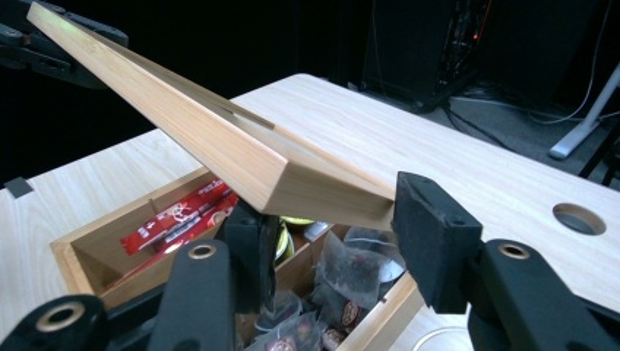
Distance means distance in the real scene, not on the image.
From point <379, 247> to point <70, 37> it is 0.235 m.
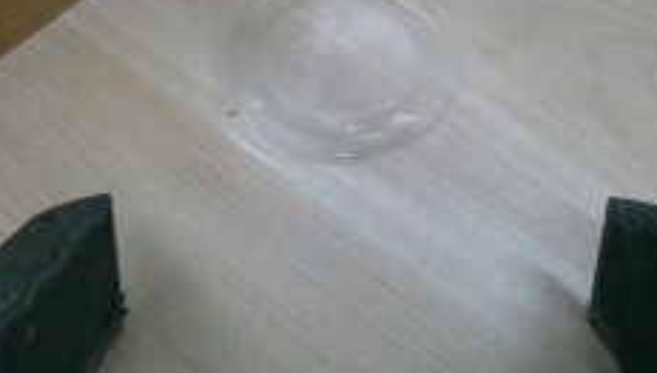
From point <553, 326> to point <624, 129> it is 0.045 m.
